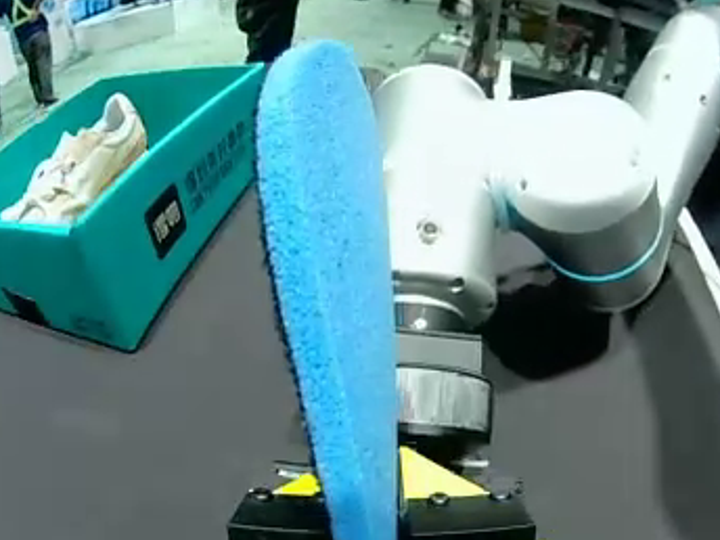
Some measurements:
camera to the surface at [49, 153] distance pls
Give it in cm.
48.8 centimeters.

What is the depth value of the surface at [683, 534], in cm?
22.8 centimeters.

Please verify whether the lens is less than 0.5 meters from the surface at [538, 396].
Yes.

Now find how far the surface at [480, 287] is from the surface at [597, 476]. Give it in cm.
19.3 centimeters.

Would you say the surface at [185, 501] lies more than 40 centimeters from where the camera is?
No.

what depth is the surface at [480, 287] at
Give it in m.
0.236 meters.

